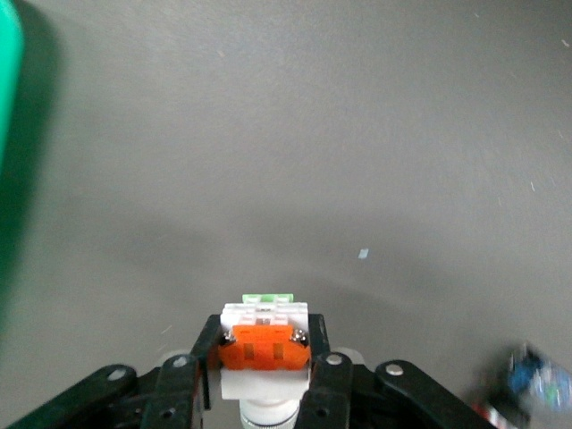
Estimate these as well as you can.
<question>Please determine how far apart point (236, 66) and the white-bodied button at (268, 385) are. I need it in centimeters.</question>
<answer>20.3 cm</answer>
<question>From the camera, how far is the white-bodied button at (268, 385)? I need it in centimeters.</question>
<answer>14.2 cm</answer>
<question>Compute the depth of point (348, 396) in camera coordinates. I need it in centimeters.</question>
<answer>9.2 cm</answer>
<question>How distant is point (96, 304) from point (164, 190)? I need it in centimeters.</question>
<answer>11.8 cm</answer>
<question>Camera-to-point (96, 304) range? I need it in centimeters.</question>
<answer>29.1 cm</answer>
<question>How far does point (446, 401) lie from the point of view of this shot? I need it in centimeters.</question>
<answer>9.4 cm</answer>
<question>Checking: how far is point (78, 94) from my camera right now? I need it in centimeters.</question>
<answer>24.9 cm</answer>
